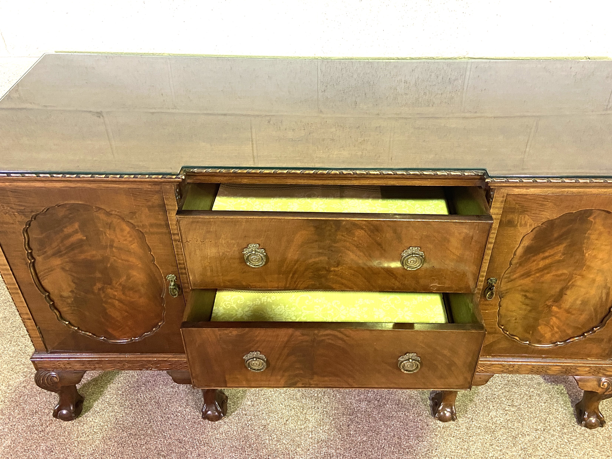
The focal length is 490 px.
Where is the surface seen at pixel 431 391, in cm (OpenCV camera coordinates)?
(29, 37, 112)

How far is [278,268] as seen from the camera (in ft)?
2.62

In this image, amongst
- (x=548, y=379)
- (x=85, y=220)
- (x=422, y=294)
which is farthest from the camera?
(x=548, y=379)

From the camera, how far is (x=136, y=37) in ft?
3.48

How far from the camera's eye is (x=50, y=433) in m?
1.07

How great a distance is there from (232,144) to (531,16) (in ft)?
2.31

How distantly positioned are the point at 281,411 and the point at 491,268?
0.57 metres

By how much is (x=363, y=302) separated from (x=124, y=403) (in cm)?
60

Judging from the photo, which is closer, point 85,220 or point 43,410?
point 85,220

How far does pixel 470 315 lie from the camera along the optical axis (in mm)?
824

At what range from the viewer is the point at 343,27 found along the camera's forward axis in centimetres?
104

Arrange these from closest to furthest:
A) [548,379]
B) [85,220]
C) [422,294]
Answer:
[85,220] < [422,294] < [548,379]

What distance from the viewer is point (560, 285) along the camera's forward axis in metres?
0.84

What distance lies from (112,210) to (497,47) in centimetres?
84

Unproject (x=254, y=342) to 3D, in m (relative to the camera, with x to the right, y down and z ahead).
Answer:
(-0.08, 0.18, 0.81)

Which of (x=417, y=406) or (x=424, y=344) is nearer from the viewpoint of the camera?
(x=424, y=344)

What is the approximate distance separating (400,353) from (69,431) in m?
0.74

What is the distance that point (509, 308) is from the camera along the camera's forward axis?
877mm

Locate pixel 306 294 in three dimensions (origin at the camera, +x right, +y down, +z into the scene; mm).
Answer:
(1, 126, 954)

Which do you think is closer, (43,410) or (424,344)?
(424,344)

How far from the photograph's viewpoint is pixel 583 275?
0.82 m

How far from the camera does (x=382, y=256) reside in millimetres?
771

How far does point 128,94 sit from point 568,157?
29.1 inches
